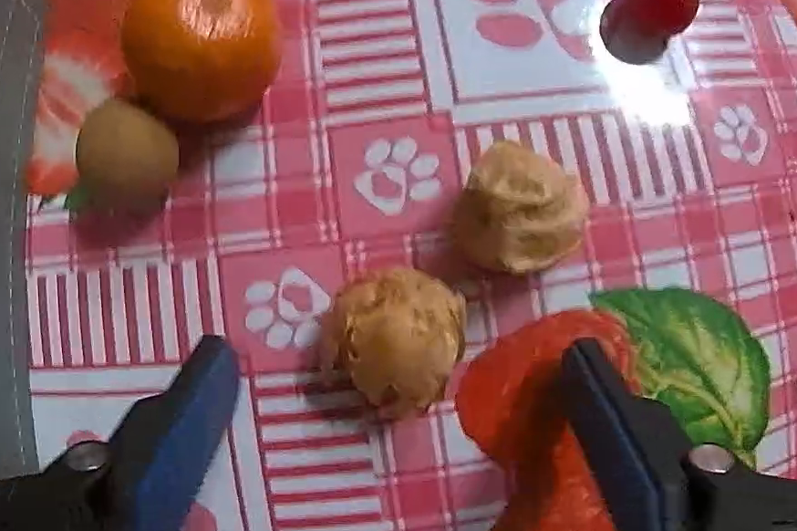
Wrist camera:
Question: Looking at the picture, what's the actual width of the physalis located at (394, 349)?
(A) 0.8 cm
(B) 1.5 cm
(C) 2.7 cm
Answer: C

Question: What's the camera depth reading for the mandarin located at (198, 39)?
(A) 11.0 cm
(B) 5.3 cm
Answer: A

